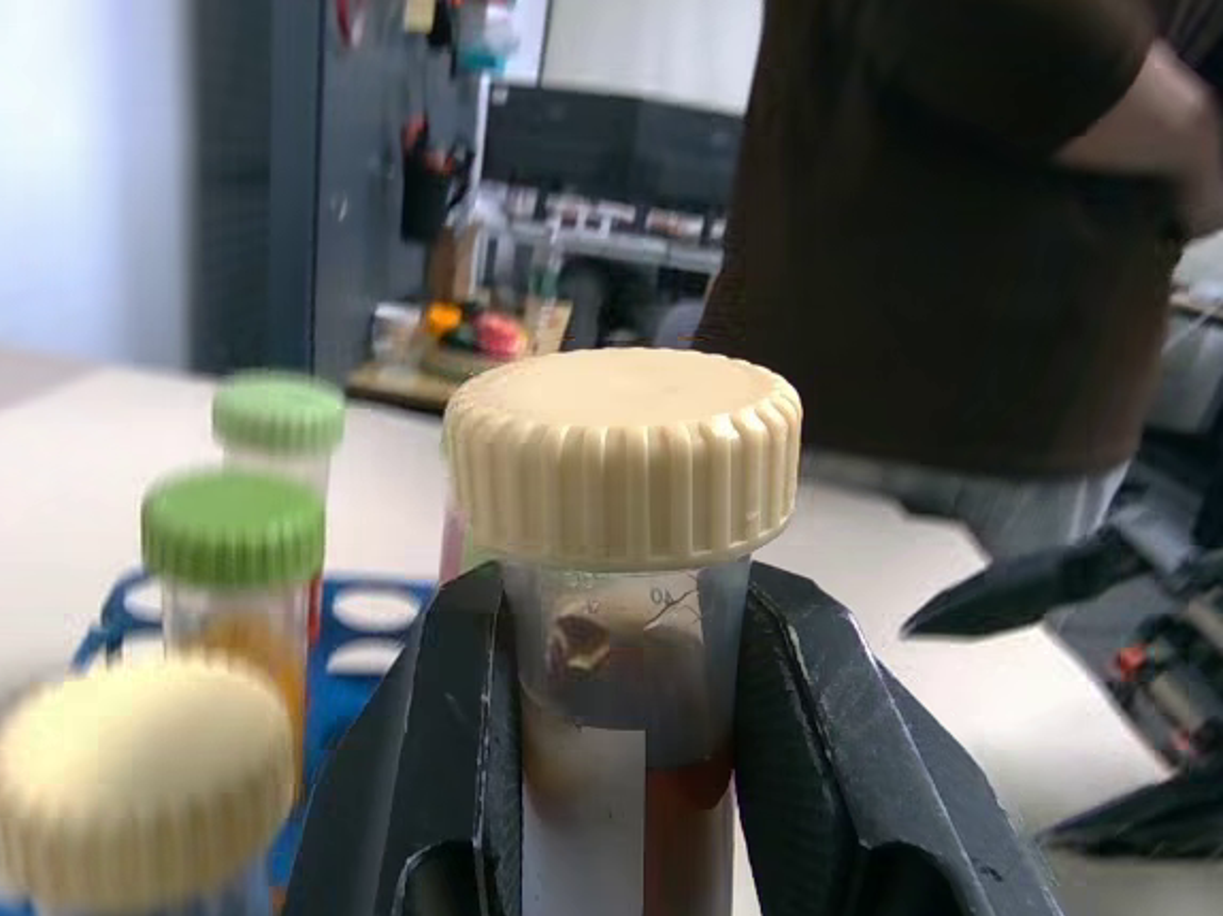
Suppose a sound pulse were emitted from the camera. Which would it hit later, the test tube or the green cap near 222,527?

The green cap.

If you faced the camera, which of your ears, left or right, would be nearer to the test tube?

Right.

Turning the photo upside down by spinning it 180 degrees, on which side would the test tube appear, left or right?

Right.

Assuming they are the same real size, which would fill more of this camera's frame, the green cap near 222,527 or the test tube?

The test tube.

Looking from the bottom of the picture upward, is the test tube seen earlier than the green cap near 222,527?

Yes.

